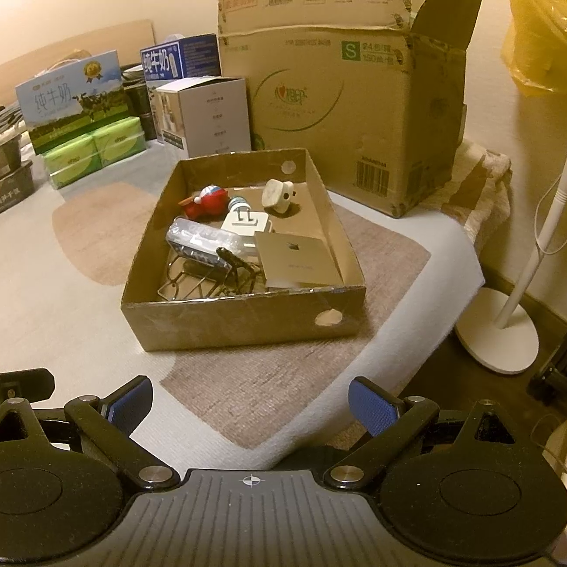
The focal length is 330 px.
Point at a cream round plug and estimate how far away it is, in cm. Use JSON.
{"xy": [278, 196], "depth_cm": 43.0}
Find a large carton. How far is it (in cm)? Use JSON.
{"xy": [339, 109], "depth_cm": 39.4}
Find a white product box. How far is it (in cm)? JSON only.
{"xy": [204, 116], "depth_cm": 49.2}
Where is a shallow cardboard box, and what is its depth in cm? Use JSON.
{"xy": [234, 319], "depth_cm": 27.6}
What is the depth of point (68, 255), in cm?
44.6
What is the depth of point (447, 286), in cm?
36.1
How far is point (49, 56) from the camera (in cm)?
112.1
